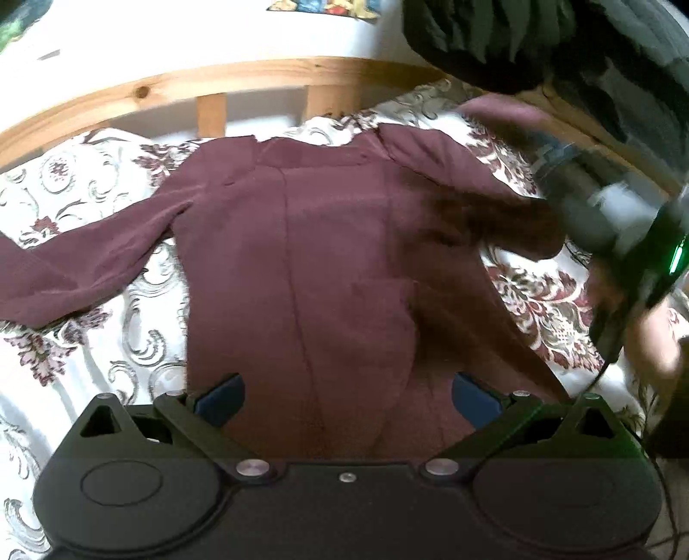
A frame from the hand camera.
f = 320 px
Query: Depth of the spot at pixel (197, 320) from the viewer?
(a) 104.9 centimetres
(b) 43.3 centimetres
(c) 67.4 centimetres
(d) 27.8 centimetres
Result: d
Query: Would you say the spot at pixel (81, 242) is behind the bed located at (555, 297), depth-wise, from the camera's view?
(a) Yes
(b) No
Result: b
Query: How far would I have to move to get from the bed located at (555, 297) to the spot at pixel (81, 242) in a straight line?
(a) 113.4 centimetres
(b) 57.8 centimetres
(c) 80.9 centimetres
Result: b
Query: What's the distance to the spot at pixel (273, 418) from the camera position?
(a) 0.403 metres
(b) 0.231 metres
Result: b
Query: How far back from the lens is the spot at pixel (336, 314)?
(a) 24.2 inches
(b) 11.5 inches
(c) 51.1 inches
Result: b
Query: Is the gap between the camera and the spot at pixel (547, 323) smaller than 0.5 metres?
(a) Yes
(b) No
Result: a
